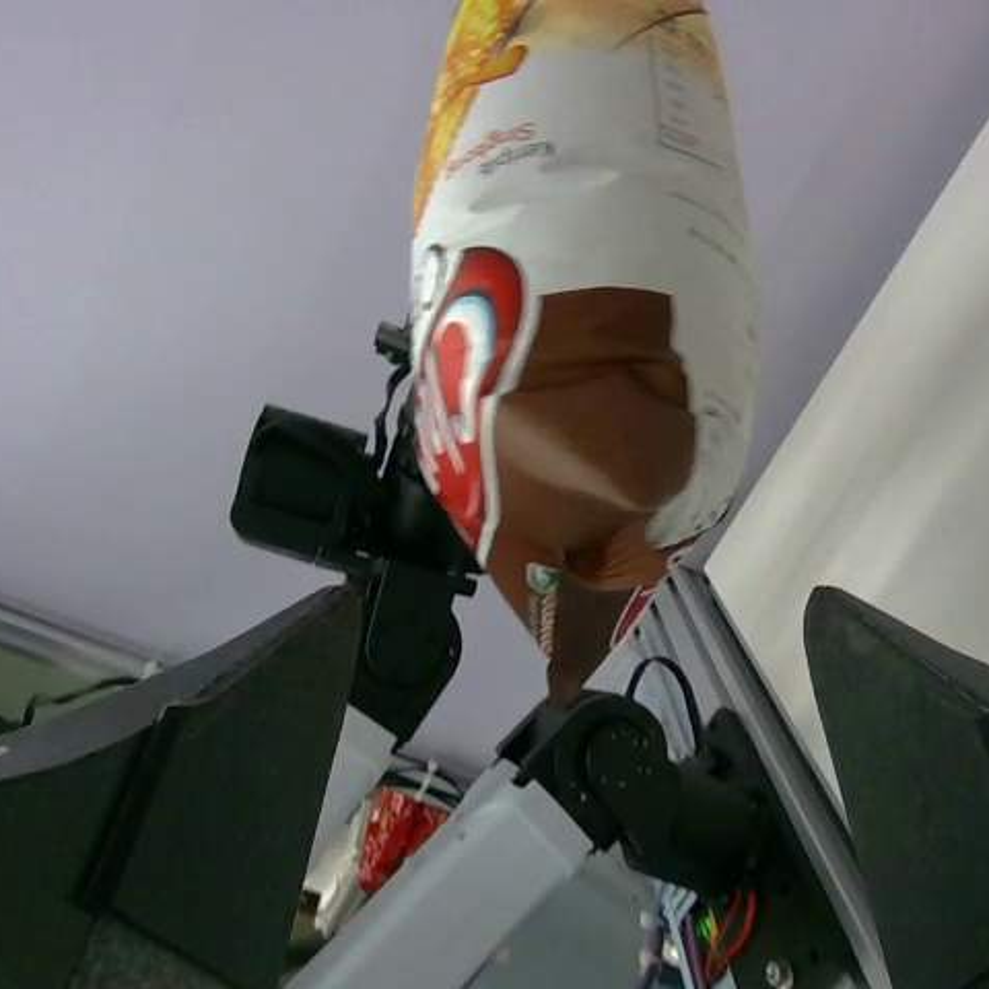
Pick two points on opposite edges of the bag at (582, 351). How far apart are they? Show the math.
Actual size ≈ 8.9 cm
Opposite edges: (413, 351), (755, 351)
Apparent size = 755 - 413 = 342 px
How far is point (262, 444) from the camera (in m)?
0.376
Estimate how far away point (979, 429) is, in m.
0.445
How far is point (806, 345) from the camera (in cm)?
67.5
